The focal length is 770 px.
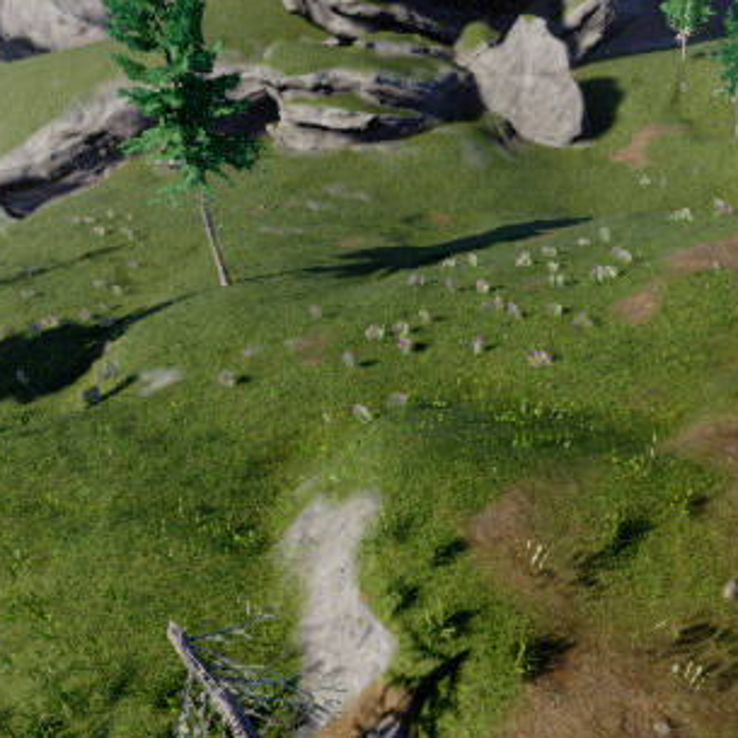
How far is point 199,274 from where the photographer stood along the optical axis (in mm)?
39363

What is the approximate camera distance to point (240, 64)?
198ft

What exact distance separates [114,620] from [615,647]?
10.8 metres

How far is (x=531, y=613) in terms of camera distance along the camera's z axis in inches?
511

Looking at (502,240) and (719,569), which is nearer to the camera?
(719,569)

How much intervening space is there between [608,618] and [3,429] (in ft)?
67.6

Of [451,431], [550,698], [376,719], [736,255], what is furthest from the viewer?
[736,255]

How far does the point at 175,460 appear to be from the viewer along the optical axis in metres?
22.6

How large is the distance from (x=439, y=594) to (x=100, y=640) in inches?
304

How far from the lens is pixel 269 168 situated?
54.9 meters

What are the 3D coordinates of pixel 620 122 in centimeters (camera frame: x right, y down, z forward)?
(1935, -1846, 5915)

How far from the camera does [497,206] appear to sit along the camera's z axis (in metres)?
49.2

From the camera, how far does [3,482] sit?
74.1 feet

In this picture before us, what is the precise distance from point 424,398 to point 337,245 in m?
22.0

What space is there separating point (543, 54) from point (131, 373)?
43.0 metres

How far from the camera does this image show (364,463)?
1820 centimetres

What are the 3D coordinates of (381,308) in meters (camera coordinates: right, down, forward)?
(0.61, -2.18, 30.04)

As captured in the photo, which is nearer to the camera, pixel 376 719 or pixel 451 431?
pixel 376 719

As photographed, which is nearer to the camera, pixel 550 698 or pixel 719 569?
pixel 550 698

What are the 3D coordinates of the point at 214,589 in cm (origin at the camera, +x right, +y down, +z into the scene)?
(-339, 500, 1734)

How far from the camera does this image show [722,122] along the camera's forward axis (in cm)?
5491

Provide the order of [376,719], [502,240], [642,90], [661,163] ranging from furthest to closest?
[642,90] > [661,163] > [502,240] > [376,719]

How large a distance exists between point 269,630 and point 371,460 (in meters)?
4.46
